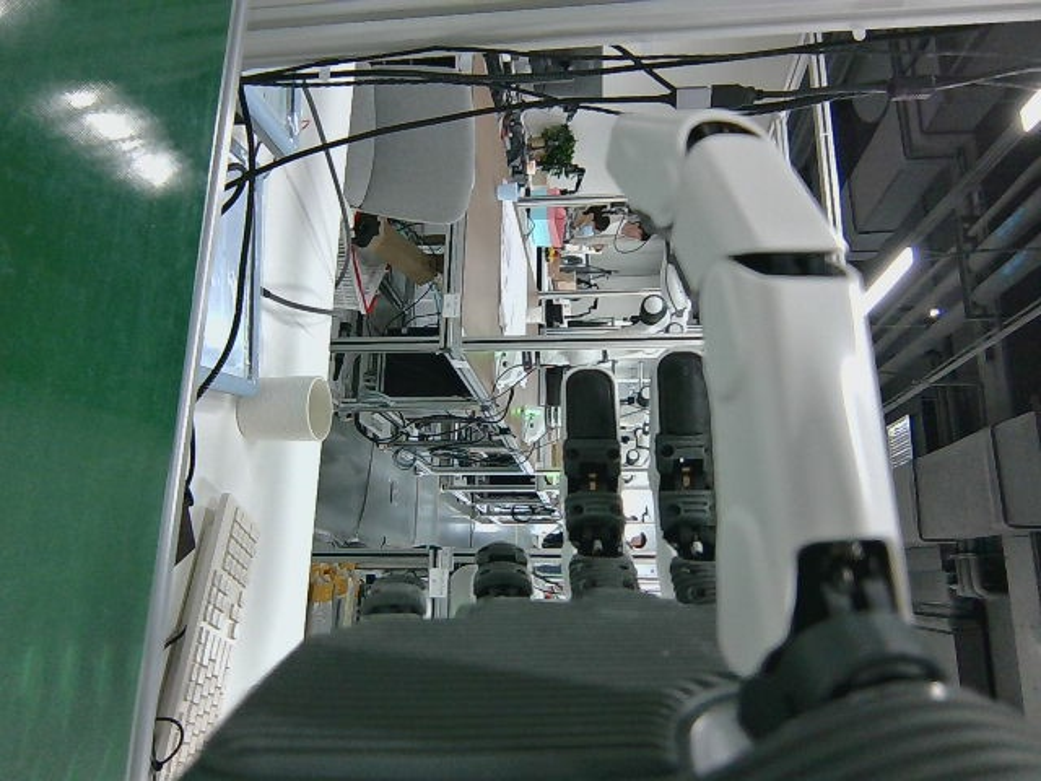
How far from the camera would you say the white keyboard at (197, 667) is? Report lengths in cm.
Estimated at 80.5 cm.

